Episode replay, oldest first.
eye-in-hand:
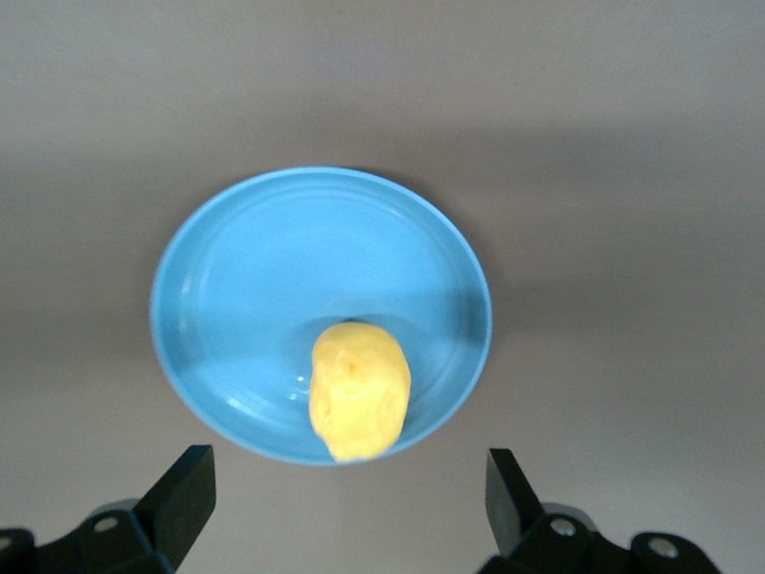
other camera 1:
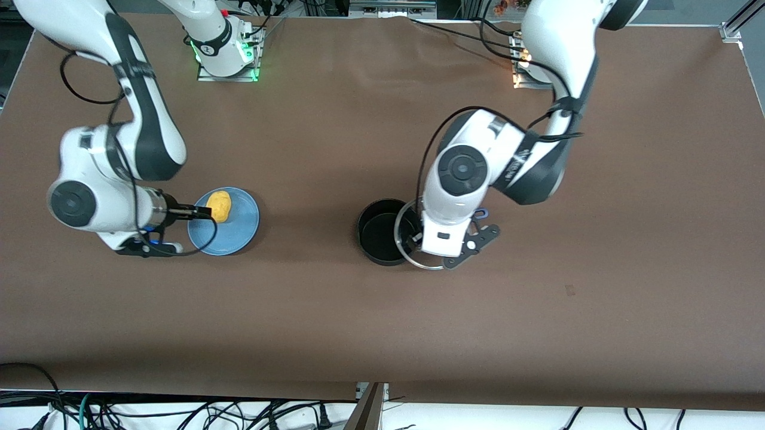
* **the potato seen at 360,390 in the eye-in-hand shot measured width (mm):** 60
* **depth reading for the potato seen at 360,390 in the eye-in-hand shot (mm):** 263
